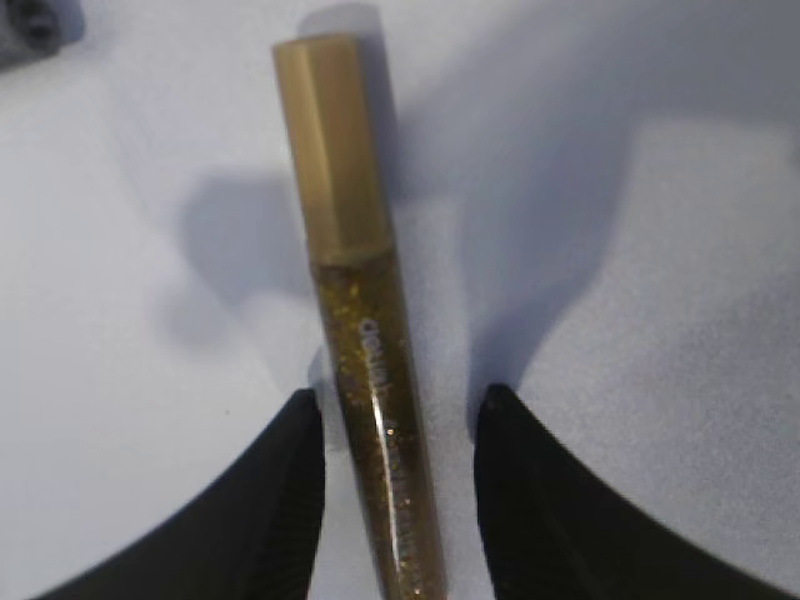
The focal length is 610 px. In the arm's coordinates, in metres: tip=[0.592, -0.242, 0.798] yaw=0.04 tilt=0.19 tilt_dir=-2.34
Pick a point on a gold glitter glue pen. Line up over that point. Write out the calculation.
Gold glitter glue pen: at (348, 228)
Spot straight below the gripper: (396, 405)
Error right in the image ~ -0.007 m
Error up in the image ~ 0.042 m
Image right, in the arm's axes = (cos(yaw), sin(yaw)) = (cos(0.04), sin(0.04)) = (0.999, 0.040)
Image up, in the arm's axes = (-sin(yaw), cos(yaw)) = (-0.040, 0.999)
Move = error right * image right + error up * image up = -0.007 * (0.999, 0.040) + 0.042 * (-0.040, 0.999) = (-0.009, 0.042) m
Goal = tip + move = (0.592, -0.242) + (-0.009, 0.042) = (0.583, -0.200) m
Length of the move = sqrt((-0.009)**2 + 0.042**2) = 0.043 m
Lined up before moving (within 0.02 m)? 0.043 >= 0.02, so no
